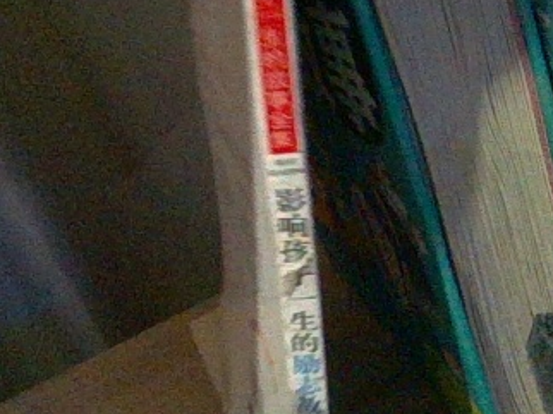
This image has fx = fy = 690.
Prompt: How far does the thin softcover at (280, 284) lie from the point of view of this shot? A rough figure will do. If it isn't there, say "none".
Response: ~14 cm.

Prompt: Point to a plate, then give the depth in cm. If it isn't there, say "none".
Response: none

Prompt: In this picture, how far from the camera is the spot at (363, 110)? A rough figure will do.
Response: ~18 cm.

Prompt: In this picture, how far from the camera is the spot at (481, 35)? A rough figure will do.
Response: ~16 cm.

